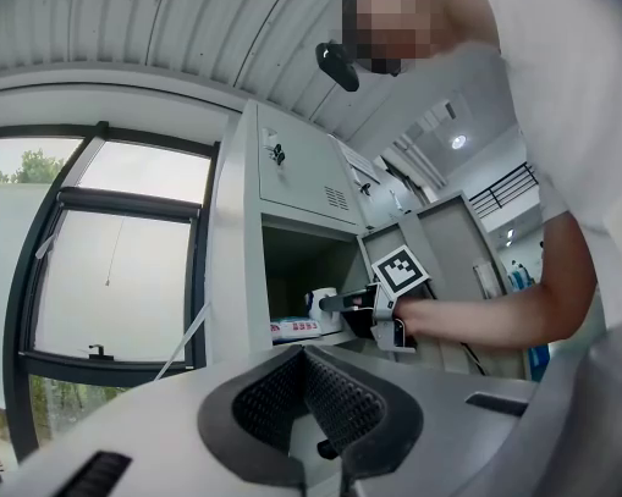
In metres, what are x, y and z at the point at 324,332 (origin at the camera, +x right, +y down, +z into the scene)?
(0.029, 0.172, 0.355)

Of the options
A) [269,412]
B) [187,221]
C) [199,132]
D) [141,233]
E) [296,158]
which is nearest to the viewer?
[269,412]

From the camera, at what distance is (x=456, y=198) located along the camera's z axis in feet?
1.089

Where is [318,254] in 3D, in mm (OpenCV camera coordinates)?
(22, 18, 549)

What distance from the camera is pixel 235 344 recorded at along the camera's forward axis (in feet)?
0.799

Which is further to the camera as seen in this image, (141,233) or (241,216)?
(141,233)

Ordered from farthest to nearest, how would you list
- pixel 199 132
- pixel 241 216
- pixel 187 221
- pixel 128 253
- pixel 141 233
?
pixel 199 132 → pixel 187 221 → pixel 141 233 → pixel 128 253 → pixel 241 216

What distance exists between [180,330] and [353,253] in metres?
0.804

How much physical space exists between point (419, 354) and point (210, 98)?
1.750m

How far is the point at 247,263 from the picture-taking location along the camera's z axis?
0.797 feet

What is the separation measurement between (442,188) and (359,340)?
7135 mm

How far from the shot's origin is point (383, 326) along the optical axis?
0.887 feet

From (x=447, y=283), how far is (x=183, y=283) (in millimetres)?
996

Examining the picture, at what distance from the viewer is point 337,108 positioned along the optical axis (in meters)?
1.537

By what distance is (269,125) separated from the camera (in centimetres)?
45.7

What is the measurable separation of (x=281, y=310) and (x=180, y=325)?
1.613 feet

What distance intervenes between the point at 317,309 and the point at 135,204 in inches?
41.10

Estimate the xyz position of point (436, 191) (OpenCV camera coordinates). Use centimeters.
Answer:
(437.4, -201.5, 568.6)

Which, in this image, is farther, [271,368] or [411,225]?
[411,225]

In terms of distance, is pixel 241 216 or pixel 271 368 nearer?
pixel 271 368

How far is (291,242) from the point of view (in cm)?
42.7

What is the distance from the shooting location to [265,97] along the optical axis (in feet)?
4.261

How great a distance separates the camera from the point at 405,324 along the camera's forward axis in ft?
0.871
